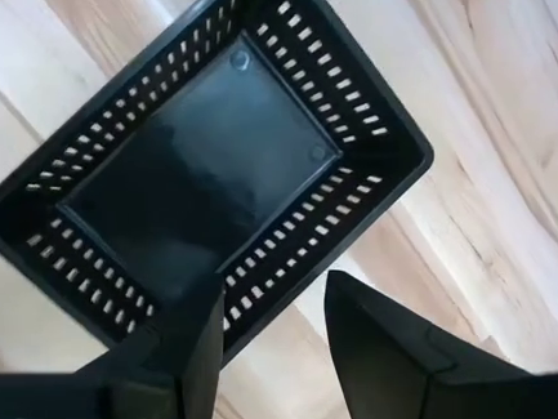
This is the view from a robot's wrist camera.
**Question:** what's the real distance the spot at (36, 228) to the black basket at (205, 191)
**Answer:** 3.4 inches

**Question:** Find the depth of the black basket at (205, 191).
**Answer:** 8.8 inches

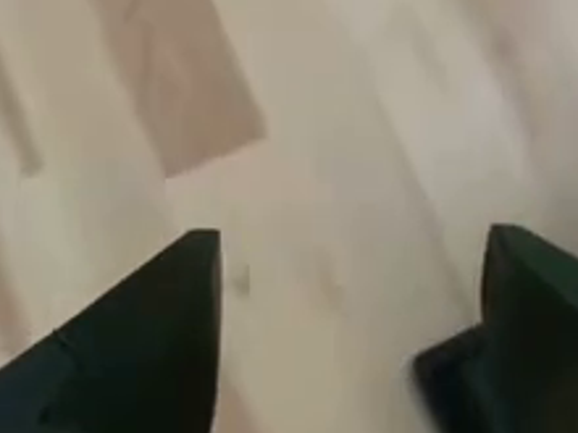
**Question:** what's the real distance the spot at (308, 203) to the spot at (429, 334)
**Answer:** 2.7 inches

**Question:** Find the depth of the spot at (371, 389).
**Answer:** 13.2 inches

